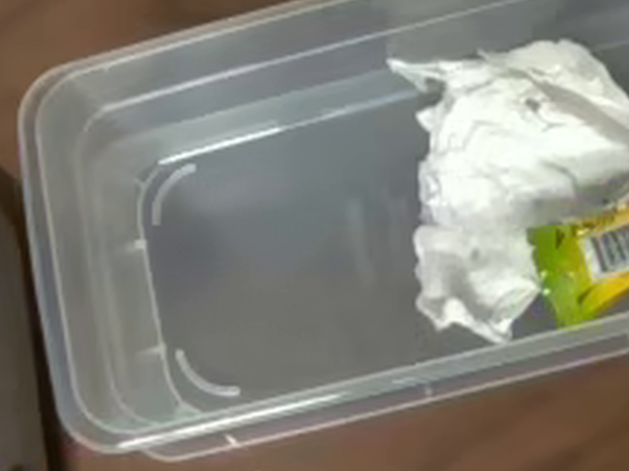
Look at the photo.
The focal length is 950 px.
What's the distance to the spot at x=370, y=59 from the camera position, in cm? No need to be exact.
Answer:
37 cm.
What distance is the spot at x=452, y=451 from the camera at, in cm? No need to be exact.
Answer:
39 cm.
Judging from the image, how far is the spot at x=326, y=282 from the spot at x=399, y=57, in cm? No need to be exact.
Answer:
10 cm.
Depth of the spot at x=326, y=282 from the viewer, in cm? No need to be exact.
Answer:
40 cm.
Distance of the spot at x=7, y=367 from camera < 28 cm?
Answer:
No.
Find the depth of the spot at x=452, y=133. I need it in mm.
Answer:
385 mm.
